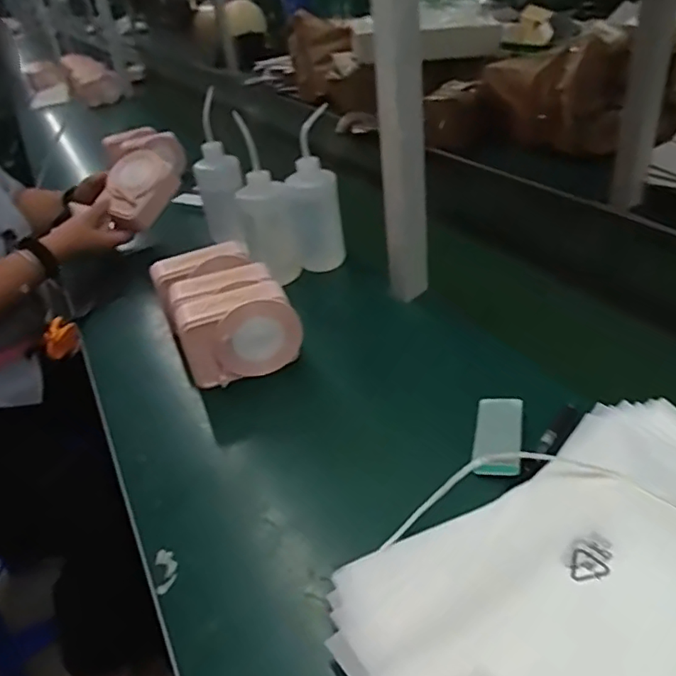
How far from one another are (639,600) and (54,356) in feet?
2.364

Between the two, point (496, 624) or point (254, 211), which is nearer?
point (496, 624)

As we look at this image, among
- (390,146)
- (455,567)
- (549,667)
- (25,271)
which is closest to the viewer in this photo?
(549,667)

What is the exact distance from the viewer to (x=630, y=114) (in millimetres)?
856

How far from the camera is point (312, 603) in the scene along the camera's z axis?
0.444 m

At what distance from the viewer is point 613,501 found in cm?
41.6

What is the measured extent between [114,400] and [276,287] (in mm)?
237

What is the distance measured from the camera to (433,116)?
1217 mm

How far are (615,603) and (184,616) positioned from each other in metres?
0.317

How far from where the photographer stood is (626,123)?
2.850ft

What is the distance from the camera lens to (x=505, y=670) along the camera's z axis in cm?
34.3

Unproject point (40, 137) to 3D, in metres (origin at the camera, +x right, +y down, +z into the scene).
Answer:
(-1.067, -0.720, 2.036)

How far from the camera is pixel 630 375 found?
0.844 m

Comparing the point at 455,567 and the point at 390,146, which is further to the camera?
the point at 390,146

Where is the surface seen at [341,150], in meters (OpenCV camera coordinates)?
(0.011, -0.503, 1.506)

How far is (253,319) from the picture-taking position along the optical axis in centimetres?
62.8

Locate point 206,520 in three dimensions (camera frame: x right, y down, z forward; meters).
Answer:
(-0.117, 0.162, 0.511)

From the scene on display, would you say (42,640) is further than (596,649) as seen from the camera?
Yes

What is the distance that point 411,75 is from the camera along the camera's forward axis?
24.33 inches

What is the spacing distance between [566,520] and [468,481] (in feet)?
0.340

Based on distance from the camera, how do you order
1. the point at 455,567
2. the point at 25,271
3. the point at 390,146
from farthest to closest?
the point at 25,271 → the point at 390,146 → the point at 455,567

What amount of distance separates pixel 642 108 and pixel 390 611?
816mm

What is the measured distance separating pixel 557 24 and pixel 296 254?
1520mm
